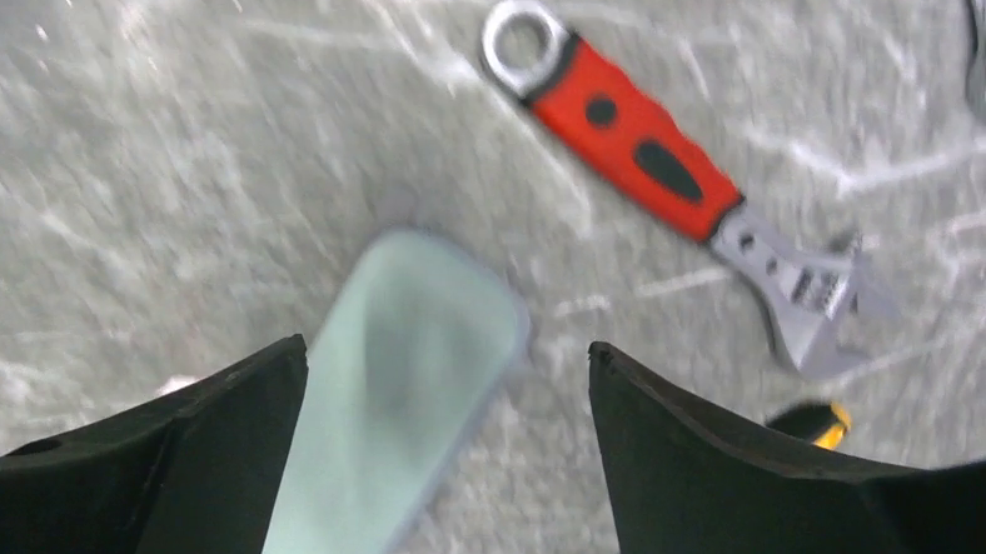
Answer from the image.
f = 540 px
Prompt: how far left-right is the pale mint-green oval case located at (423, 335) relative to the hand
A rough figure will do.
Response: That's 12 mm to the left.

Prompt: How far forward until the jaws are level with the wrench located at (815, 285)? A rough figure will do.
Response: The wrench located at (815, 285) is 86 mm ahead.

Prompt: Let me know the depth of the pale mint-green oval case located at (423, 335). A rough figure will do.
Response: 232 mm from the camera.

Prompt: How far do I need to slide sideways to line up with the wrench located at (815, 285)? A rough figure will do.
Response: 174 mm to the right to line up with the wrench located at (815, 285).

